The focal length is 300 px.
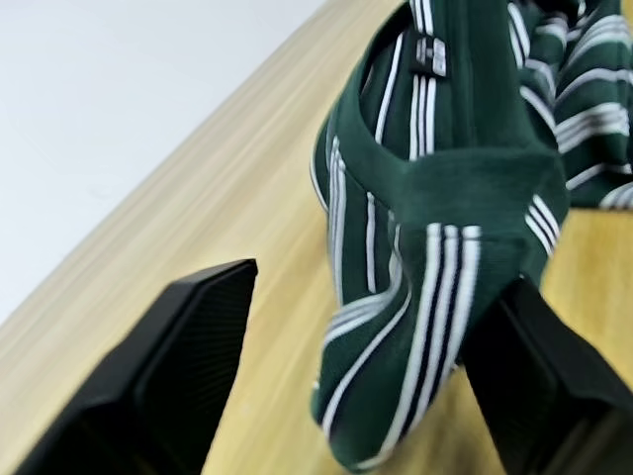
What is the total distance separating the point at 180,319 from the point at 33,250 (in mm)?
685

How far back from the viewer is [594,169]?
140 millimetres

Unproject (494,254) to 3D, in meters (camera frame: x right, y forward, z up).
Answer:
(0.037, 0.066, 0.000)

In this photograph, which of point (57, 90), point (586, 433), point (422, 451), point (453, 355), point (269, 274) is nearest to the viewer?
point (586, 433)

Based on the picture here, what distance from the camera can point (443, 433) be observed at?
0.107 m

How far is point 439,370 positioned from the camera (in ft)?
0.233

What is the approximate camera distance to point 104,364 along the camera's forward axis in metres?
0.053

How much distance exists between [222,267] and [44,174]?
671 millimetres

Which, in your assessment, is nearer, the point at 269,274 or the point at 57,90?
the point at 269,274

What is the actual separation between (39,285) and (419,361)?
2.376 ft

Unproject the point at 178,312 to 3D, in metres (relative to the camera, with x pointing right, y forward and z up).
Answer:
(-0.030, 0.061, -0.012)

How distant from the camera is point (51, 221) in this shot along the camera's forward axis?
1.804ft

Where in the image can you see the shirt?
(445, 198)

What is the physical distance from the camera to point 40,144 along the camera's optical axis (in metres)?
0.524

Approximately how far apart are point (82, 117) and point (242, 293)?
696 mm

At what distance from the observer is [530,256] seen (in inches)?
2.68

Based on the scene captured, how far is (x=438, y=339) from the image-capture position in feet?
0.228

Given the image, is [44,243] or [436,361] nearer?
[436,361]
